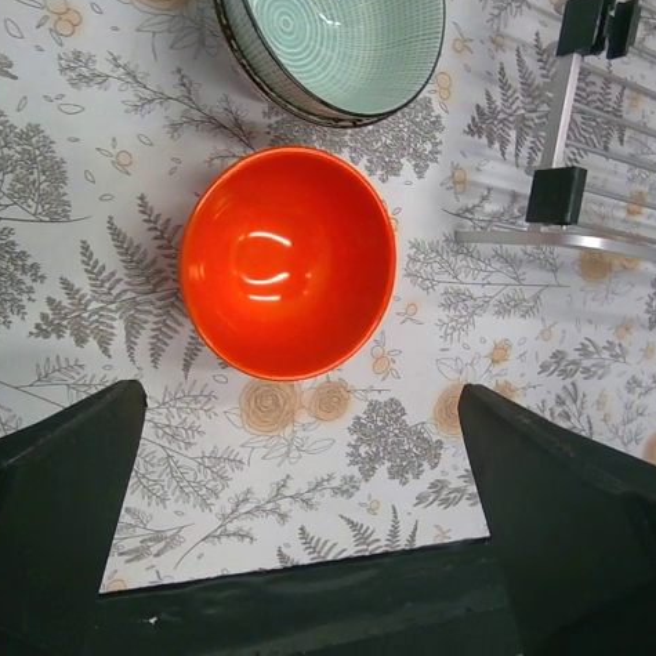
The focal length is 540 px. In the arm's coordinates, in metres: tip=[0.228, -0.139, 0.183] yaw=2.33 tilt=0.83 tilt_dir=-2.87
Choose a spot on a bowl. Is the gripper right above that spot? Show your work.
Bowl: at (286, 263)
Going straight down, the gripper lands at: (195, 334)
Error right in the image: about 0.059 m
Error up in the image: about 0.029 m
Image right, in the arm's axes = (cos(yaw), sin(yaw)) = (cos(2.33), sin(2.33)) = (-0.688, 0.725)
Image up, in the arm's axes = (-sin(yaw), cos(yaw)) = (-0.725, -0.688)
Move = error right * image right + error up * image up = 0.059 * (-0.688, 0.725) + 0.029 * (-0.725, -0.688) = (-0.062, 0.023) m
Target = tip + move = (0.228, -0.139) + (-0.062, 0.023) = (0.166, -0.116) m
Distance to move = sqrt((-0.062)^2 + 0.023^2) = 0.066 m
Lined up (within 0.02 m)? 0.066 >= 0.02, so no
